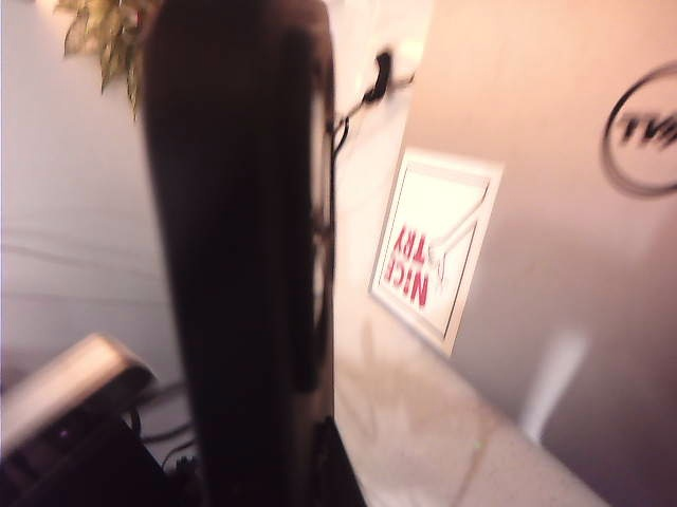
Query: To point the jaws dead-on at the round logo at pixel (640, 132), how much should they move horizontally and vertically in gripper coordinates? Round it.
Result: 10 cm right and 4 cm up
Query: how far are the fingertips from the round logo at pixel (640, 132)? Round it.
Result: 13 cm
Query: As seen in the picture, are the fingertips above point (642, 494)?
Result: yes
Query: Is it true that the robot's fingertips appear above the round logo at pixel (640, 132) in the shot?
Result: no
